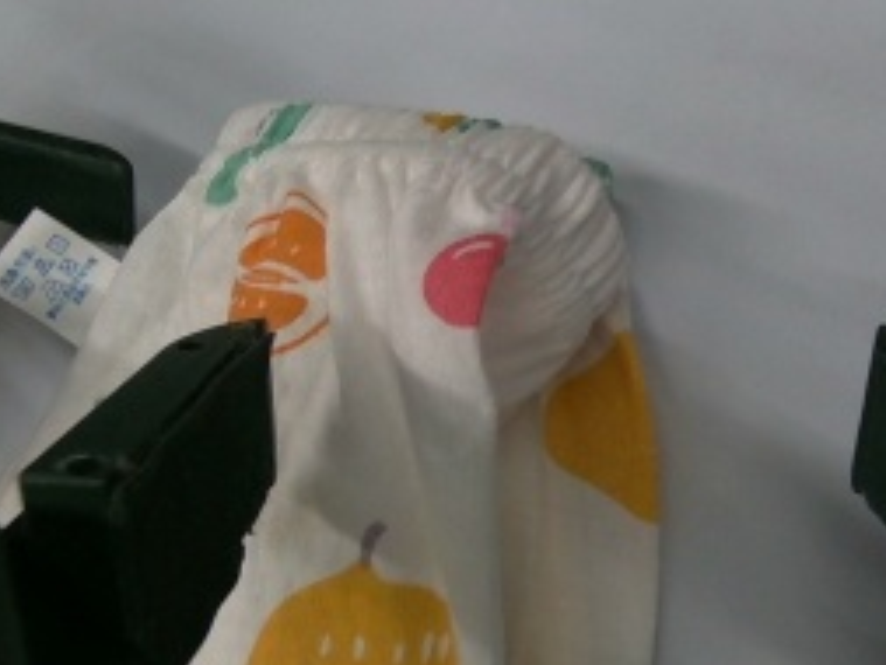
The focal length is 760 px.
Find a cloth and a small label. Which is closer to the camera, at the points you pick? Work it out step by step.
Cloth: at (443, 600), depth ≈ 9.8 cm
Small label: at (50, 274), depth ≈ 17.1 cm
Depths: 9.8 < 17.1
Answer: cloth
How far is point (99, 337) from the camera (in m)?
0.15
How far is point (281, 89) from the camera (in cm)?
20.5
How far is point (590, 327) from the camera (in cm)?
12.5
